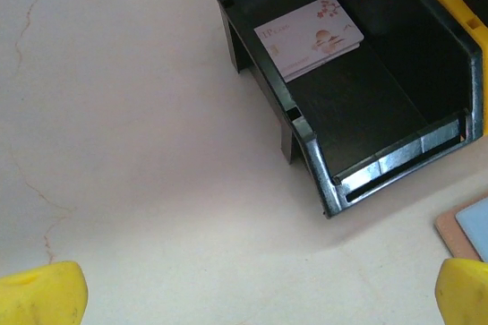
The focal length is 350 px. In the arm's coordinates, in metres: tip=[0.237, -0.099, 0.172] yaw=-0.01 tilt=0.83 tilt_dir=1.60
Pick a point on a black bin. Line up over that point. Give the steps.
Black bin: pixel (395, 103)
Where the gripper would land: (272, 283)
Gap right in the picture ≈ 0.102 m
Gap up in the picture ≈ 0.131 m
Picture right, in the arm's axes = (cos(yaw), sin(yaw)) = (cos(-0.01), sin(-0.01)) = (1.000, -0.010)
Picture up, in the arm's axes = (-sin(yaw), cos(yaw)) = (0.010, 1.000)
Move = gap right × picture right + gap up × picture up = 0.102 × (1.000, -0.010) + 0.131 × (0.010, 1.000) = (0.103, 0.130) m
Target = tip + move = (0.237, -0.099) + (0.103, 0.130) = (0.340, 0.031) m
Length of the move = √(0.103² + 0.130²) = 0.166 m
Lined up already (within 0.02 m)? 0.166 ≥ 0.02, so no
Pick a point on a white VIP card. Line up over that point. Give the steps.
White VIP card: pixel (305, 38)
Where the gripper would land: (272, 283)
Gap right in the picture ≈ 0.035 m
Gap up in the picture ≈ 0.190 m
Picture right, in the arm's axes = (cos(yaw), sin(yaw)) = (cos(-0.01), sin(-0.01)) = (1.000, -0.010)
Picture up, in the arm's axes = (-sin(yaw), cos(yaw)) = (0.010, 1.000)
Move = gap right × picture right + gap up × picture up = 0.035 × (1.000, -0.010) + 0.190 × (0.010, 1.000) = (0.037, 0.190) m
Target = tip + move = (0.237, -0.099) + (0.037, 0.190) = (0.274, 0.091) m
Length of the move = √(0.037² + 0.190²) = 0.194 m
Lined up already (within 0.02 m)? 0.194 ≥ 0.02, so no
